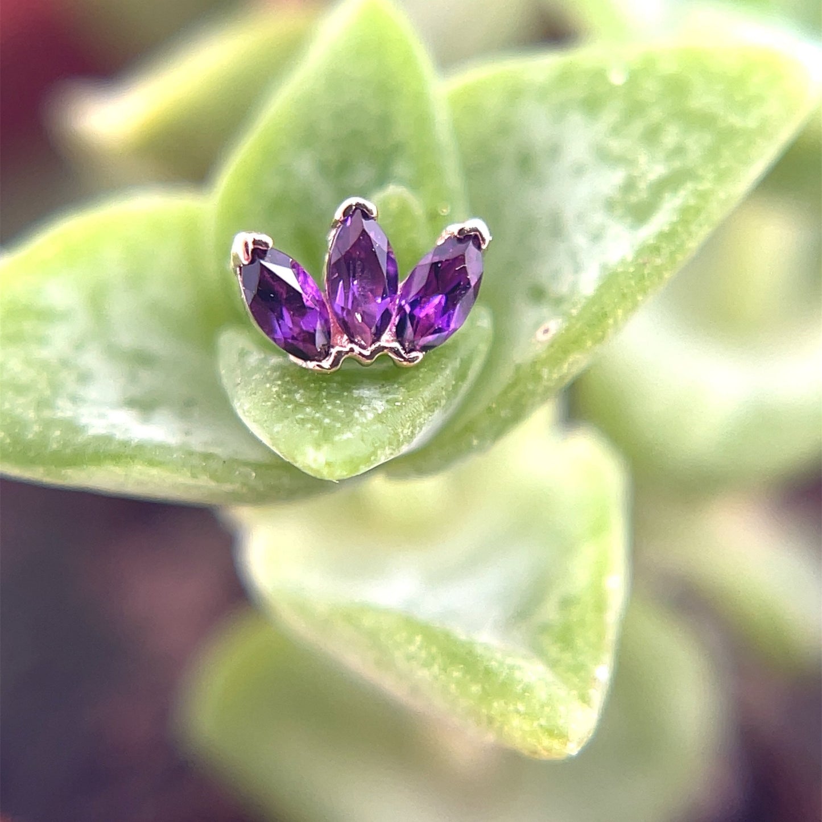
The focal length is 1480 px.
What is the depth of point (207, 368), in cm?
5.0
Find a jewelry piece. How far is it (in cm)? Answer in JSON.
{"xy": [362, 291], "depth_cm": 4.3}
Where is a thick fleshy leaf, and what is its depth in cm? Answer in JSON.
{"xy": [466, 587], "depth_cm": 5.2}
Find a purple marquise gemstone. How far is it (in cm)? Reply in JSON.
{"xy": [362, 279], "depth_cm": 4.3}
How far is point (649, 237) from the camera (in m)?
0.05
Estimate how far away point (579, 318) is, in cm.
4.5
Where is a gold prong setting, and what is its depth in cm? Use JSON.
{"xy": [324, 301], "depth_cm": 4.4}
